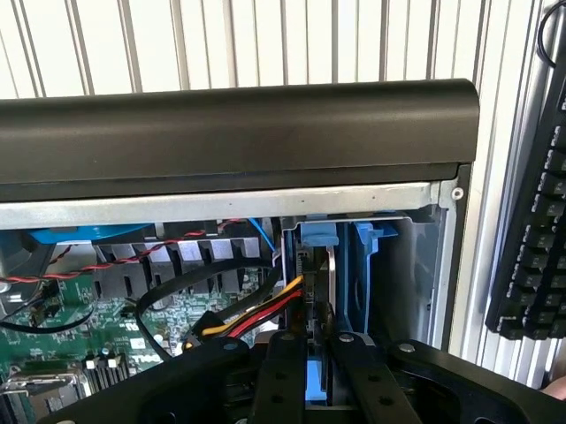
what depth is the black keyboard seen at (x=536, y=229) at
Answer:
30.0 cm
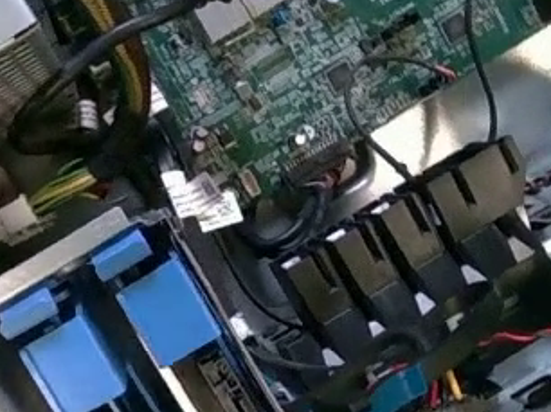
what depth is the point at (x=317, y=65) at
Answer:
35.3 cm
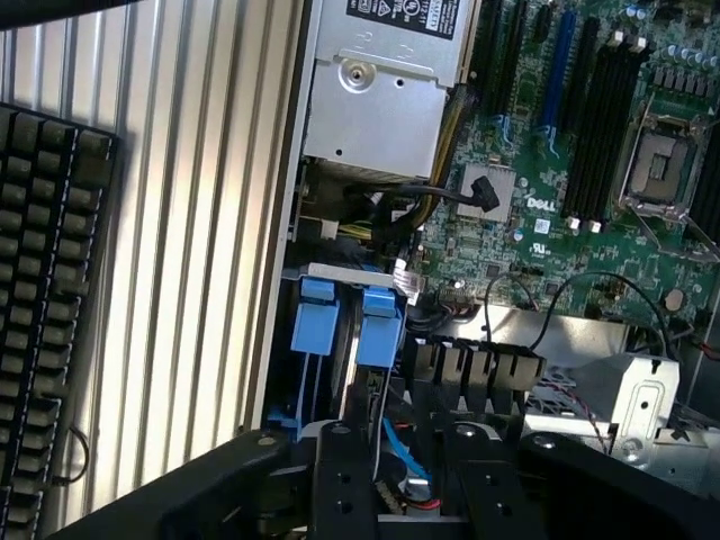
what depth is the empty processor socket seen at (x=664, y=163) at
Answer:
38.8 cm
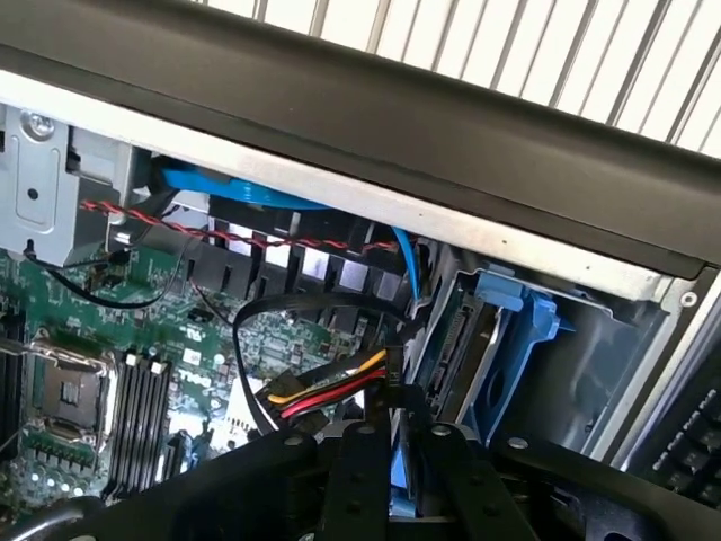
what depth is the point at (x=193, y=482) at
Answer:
8.5 cm
